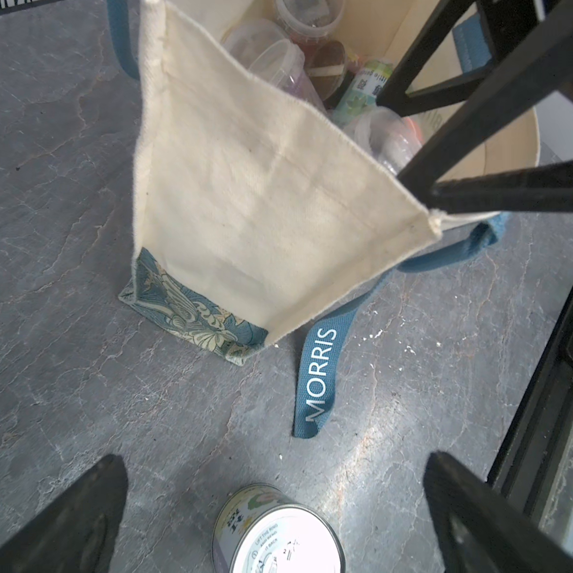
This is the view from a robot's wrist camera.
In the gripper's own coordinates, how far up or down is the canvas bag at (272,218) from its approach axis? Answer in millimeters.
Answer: 45 millimeters up.
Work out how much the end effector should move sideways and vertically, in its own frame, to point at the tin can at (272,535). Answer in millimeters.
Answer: 1 millimeter to the left, 131 millimeters down.
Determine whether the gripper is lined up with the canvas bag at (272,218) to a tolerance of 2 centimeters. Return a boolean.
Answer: False
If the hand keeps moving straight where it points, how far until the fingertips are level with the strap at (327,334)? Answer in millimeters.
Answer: 194 millimeters.
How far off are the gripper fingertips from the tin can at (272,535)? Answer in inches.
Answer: 5.5 inches.
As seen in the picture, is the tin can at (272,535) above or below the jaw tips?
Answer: The tin can at (272,535) appears below the jaw tips in the picture.
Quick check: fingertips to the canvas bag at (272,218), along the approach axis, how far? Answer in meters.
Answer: 0.086 meters.
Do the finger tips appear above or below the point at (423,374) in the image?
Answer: In the image, the finger tips are below the point at (423,374).
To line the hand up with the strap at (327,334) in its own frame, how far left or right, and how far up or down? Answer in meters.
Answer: You'd move 0.051 meters to the right and 0.092 meters down.
